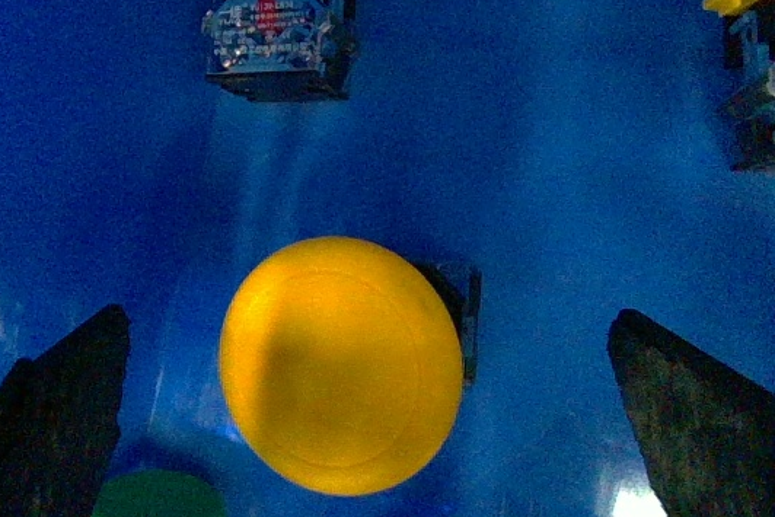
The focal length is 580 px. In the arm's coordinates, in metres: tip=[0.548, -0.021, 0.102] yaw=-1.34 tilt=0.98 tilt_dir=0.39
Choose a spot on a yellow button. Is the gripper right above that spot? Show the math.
Yellow button: at (343, 364)
Going straight down, the gripper lands at: (360, 317)
Gap right in the picture: about -0.001 m
Gap up in the picture: about -0.010 m
Picture right, in the arm's axes = (cos(yaw), sin(yaw)) = (cos(-1.34), sin(-1.34)) = (0.229, -0.973)
Picture up, in the arm's axes = (-sin(yaw), cos(yaw)) = (0.973, 0.229)
Move = gap right * picture right + gap up * picture up = -0.001 * (0.229, -0.973) + (-0.010) * (0.973, 0.229) = (-0.010, -0.001) m
New position = tip + move = (0.548, -0.021) + (-0.010, -0.001) = (0.538, -0.022) m
Distance to move = sqrt((-0.010)^2 + (-0.001)^2) = 0.010 m
Lined up (within 0.02 m)? 0.010 < 0.02, so yes
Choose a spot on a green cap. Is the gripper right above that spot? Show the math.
Green cap: at (156, 504)
Going straight down, the gripper lands at: (360, 317)
Gap right in the picture: about -0.061 m
Gap up in the picture: about -0.034 m
Picture right, in the arm's axes = (cos(yaw), sin(yaw)) = (cos(-1.34), sin(-1.34)) = (0.229, -0.973)
Picture up, in the arm's axes = (-sin(yaw), cos(yaw)) = (0.973, 0.229)
Move = gap right * picture right + gap up * picture up = -0.061 * (0.229, -0.973) + (-0.034) * (0.973, 0.229) = (-0.047, 0.052) m
New position = tip + move = (0.548, -0.021) + (-0.047, 0.052) = (0.501, 0.031) m
Distance to move = sqrt((-0.047)^2 + 0.052^2) = 0.070 m
Lined up (within 0.02 m)? 0.070 >= 0.02, so no
